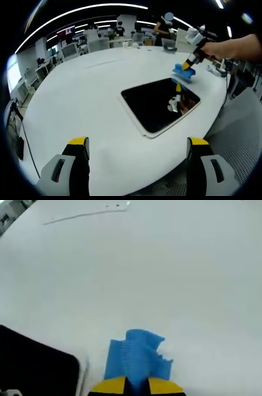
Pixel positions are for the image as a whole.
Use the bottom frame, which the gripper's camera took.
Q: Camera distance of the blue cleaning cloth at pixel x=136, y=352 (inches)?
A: ~4.2 inches.
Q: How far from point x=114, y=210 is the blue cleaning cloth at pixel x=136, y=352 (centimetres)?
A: ~36.0 centimetres.
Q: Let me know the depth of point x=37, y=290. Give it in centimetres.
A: ~24.2 centimetres.
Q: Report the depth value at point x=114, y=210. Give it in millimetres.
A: ~338 millimetres.
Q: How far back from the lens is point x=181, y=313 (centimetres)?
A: ~17.7 centimetres.
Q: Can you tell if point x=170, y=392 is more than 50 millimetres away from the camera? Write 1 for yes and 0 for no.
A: 1
